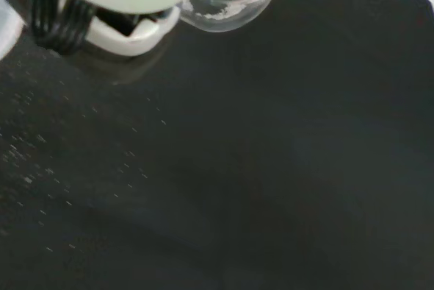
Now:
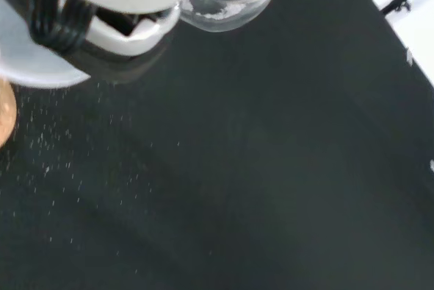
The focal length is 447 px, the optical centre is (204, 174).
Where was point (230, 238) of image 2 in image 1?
[243, 205]
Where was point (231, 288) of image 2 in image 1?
[256, 256]
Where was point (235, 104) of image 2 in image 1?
[215, 69]
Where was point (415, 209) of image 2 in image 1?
out of view
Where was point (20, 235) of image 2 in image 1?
[14, 252]
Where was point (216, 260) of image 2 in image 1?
[232, 231]
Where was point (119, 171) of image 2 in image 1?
[106, 165]
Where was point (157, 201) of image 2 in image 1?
[154, 185]
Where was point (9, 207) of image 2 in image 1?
out of view
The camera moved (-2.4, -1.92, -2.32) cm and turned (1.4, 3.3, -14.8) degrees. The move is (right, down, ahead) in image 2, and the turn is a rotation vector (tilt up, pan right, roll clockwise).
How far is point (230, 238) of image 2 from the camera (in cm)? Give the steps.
Match in image 1: (243, 205)
Lens distortion: small
Corrected for the turn = (243, 205) rotated by (-1.4, -3.3, 14.8) degrees = (207, 221)
Disparity in x = 207 - 230 = -23 px
Pixels from centre = 207 - 204 = 3 px
Depth = (focal length * move right - pixels from centre * move ahead) / disparity = (447 * (-2.4) - 3 * (-2.32)) / (-23) = (-1072.8 - (-6.96)) / (-23) = -1065.84 / (-23) = 46.3 cm
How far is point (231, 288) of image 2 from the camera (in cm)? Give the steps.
Match in image 1: (256, 256)
Lens distortion: small
Corrected for the turn = (256, 256) rotated by (-1.4, -3.3, 14.8) degrees = (206, 274)
Disparity in x = 206 - 231 = -25 px
Pixels from centre = 206 - 204 = 2 px
Depth = (focal length * move right - pixels from centre * move ahead) / disparity = (447 * (-2.4) - 2 * (-2.32)) / (-25) = (-1072.8 - (-4.64)) / (-25) = -1068.16 / (-25) = 42.7 cm
